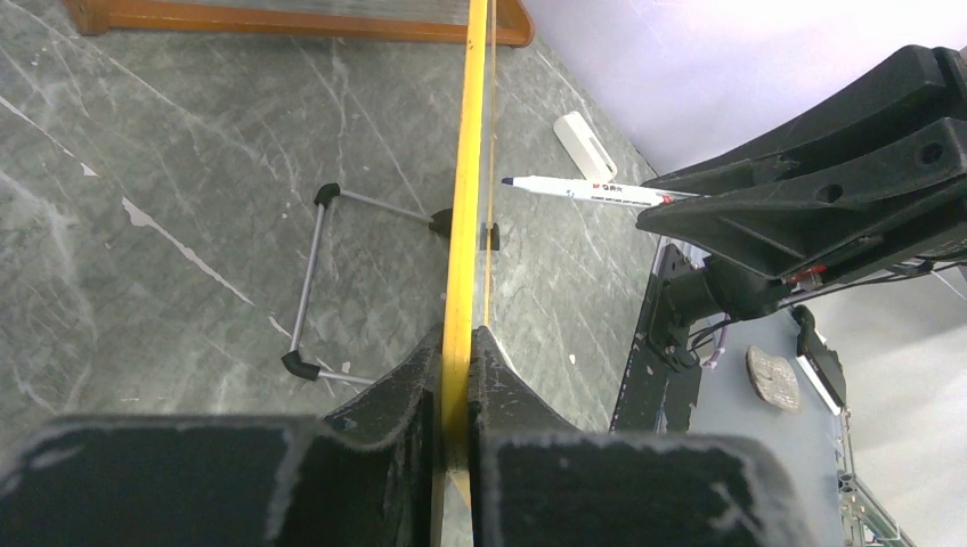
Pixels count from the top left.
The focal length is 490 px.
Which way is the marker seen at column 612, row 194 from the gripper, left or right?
right
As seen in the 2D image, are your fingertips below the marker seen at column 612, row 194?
yes
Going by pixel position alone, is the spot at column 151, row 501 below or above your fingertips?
below
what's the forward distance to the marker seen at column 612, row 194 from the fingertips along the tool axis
around 3.9 inches
